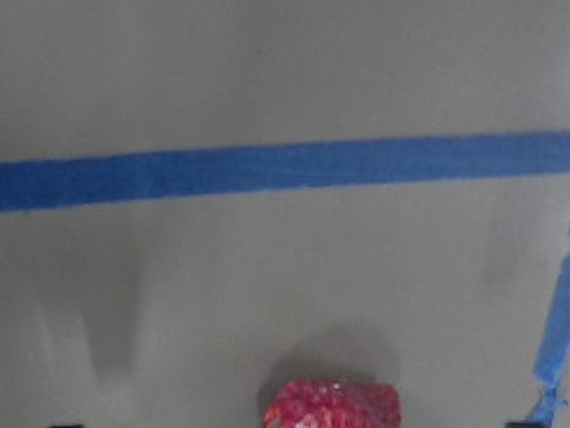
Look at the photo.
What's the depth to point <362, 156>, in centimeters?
15.9 centimeters or so.
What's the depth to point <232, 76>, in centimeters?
14.5 centimeters or so.
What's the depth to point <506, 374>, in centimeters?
19.6 centimeters or so.
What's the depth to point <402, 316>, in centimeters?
17.9 centimeters or so.
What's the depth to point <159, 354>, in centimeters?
16.6 centimeters or so.
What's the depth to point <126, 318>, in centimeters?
16.0 centimeters or so.
